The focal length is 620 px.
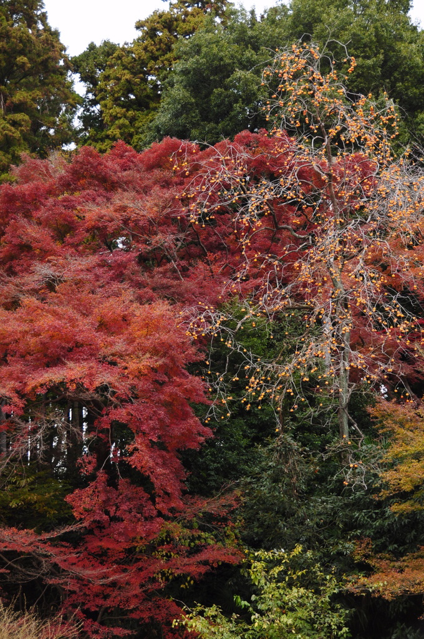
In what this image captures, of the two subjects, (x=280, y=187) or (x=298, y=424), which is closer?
(x=280, y=187)

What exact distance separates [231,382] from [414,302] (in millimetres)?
4517

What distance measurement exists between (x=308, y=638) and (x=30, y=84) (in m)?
18.4

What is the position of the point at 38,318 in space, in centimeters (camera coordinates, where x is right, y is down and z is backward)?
(-226, -1, -800)

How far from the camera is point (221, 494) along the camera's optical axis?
988 centimetres

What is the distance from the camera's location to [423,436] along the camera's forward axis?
7.47m

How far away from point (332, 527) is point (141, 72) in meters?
17.6

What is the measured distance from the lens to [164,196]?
37.2 feet

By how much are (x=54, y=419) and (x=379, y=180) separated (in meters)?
5.51

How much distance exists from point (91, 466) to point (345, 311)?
3.84 meters

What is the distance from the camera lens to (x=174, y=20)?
71.4 feet

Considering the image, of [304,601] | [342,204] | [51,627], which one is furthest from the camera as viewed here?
[342,204]

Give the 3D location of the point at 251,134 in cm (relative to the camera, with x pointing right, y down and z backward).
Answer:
(94, -437, -1455)

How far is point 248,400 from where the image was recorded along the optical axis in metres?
11.2

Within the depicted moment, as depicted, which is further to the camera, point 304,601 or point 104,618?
point 104,618

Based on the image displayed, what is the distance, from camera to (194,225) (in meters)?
12.7

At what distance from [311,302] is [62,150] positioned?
46.4ft

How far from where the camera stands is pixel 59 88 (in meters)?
20.1

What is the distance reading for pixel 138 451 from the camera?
25.8 feet

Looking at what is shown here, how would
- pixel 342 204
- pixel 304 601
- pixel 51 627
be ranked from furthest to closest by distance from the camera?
pixel 342 204 → pixel 51 627 → pixel 304 601

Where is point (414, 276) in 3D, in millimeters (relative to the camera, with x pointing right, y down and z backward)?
(3423, -723, -10422)

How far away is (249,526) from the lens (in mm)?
9086

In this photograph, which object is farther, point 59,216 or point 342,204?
point 59,216
